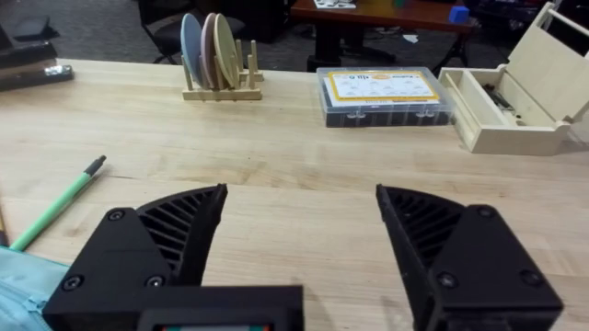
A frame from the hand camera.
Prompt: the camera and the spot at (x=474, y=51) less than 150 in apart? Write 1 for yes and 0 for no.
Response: 1

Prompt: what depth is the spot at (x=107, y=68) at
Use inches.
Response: 25 in

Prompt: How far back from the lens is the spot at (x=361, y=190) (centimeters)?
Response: 40 cm

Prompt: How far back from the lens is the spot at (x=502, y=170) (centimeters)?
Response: 44 cm

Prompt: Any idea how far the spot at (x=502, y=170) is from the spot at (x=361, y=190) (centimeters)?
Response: 20 cm

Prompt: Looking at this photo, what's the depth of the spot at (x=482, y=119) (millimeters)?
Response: 494 mm

